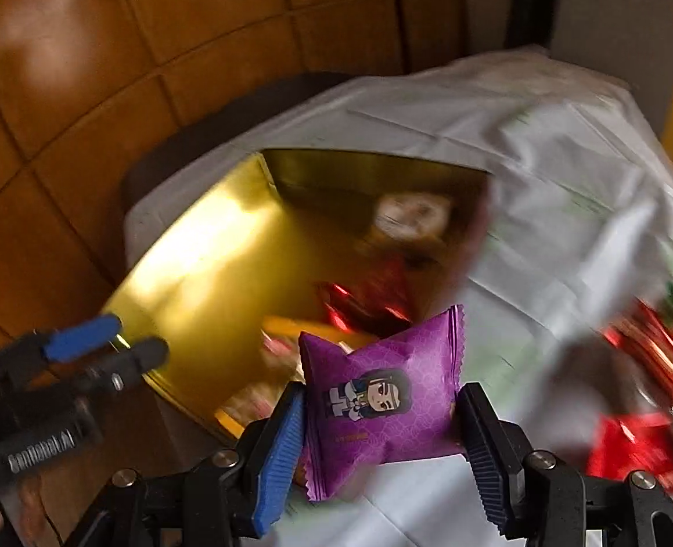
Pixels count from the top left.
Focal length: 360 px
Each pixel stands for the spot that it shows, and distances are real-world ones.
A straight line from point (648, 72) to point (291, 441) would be 98cm long.
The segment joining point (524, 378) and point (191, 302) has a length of 30cm.
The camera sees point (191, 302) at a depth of 33cm.
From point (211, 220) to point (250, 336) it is 16cm.
